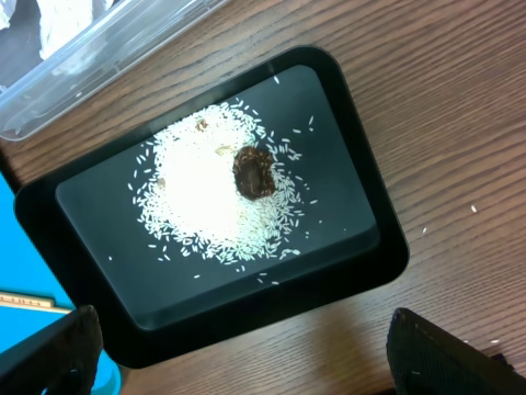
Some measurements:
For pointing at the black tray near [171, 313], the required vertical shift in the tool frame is down.
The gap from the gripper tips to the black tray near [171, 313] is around 0.272 meters.
